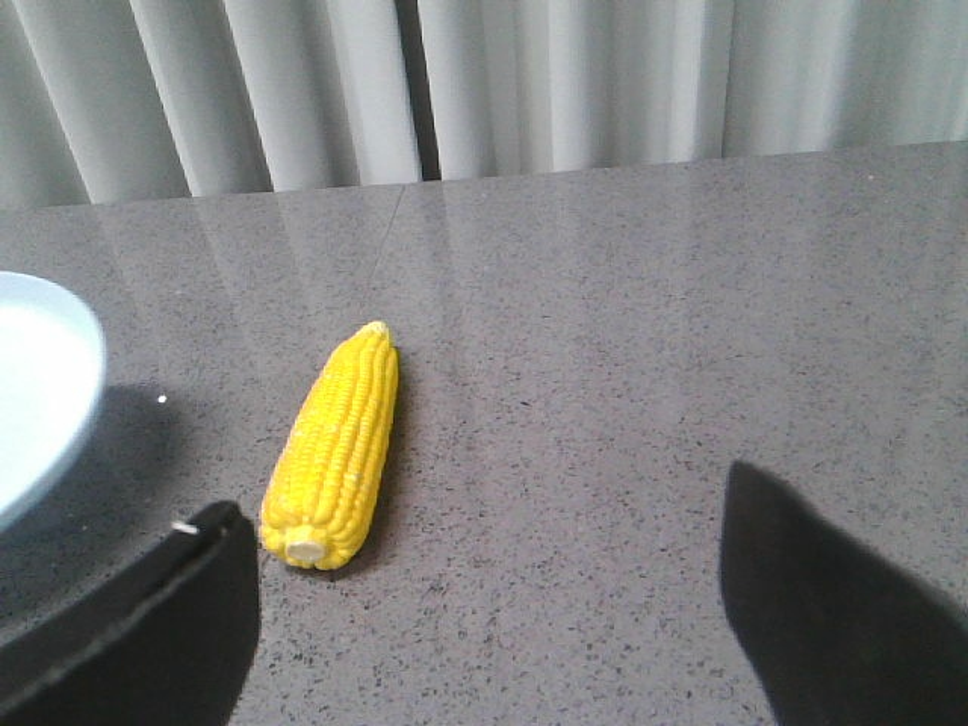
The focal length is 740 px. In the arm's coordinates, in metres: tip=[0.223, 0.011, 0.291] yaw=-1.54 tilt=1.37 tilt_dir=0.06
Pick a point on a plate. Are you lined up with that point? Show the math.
Plate: at (52, 336)
Going straight down, the gripper lands: below the image
Gap right in the image ≈ -0.264 m
Gap up in the image ≈ 0.282 m
Image right, in the arm's axes = (cos(yaw), sin(yaw)) = (cos(-1.54), sin(-1.54)) = (0.031, -1.000)
Image up, in the arm's axes = (-sin(yaw), cos(yaw)) = (1.000, 0.031)
Move = gap right * image right + gap up * image up = -0.264 * (0.031, -1.000) + 0.282 * (1.000, 0.031) = (0.274, 0.273) m
Goal = tip + move = (0.223, 0.011) + (0.274, 0.273) = (0.497, 0.284) m
Length of the move = sqrt(0.274^2 + 0.273^2) = 0.387 m
Lined up (within 0.02 m)? 0.387 >= 0.02, so no
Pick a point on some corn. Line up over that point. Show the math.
Corn: at (321, 495)
Going straight down, the gripper lands: below the image
Gap right in the image ≈ -0.092 m
Gap up in the image ≈ 0.161 m
Image right, in the arm's axes = (cos(yaw), sin(yaw)) = (cos(-1.54), sin(-1.54)) = (0.031, -1.000)
Image up, in the arm's axes = (-sin(yaw), cos(yaw)) = (1.000, 0.031)
Move = gap right * image right + gap up * image up = -0.092 * (0.031, -1.000) + 0.161 * (1.000, 0.031) = (0.158, 0.097) m
Goal = tip + move = (0.223, 0.011) + (0.158, 0.097) = (0.381, 0.108) m
Length of the move = sqrt(0.158^2 + 0.097^2) = 0.185 m
Lined up before moving (within 0.02 m)? 0.185 >= 0.02, so no
